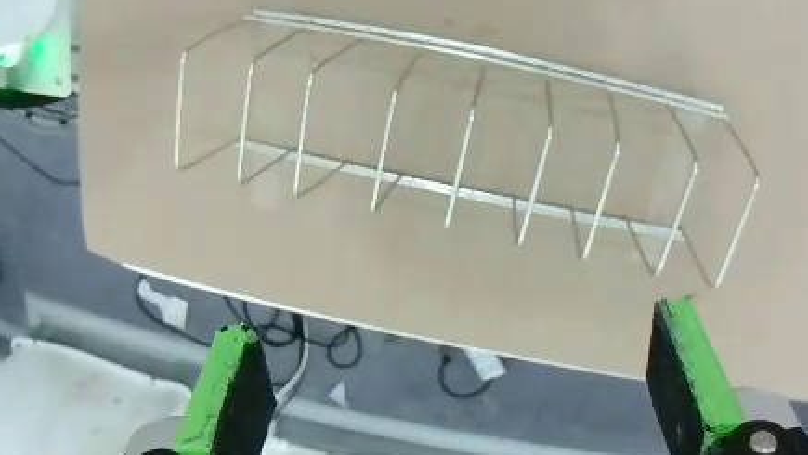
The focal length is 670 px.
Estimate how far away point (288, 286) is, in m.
0.467
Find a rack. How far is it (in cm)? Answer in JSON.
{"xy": [554, 99], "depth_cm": 40.8}
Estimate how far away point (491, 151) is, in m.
0.422
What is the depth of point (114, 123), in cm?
43.9
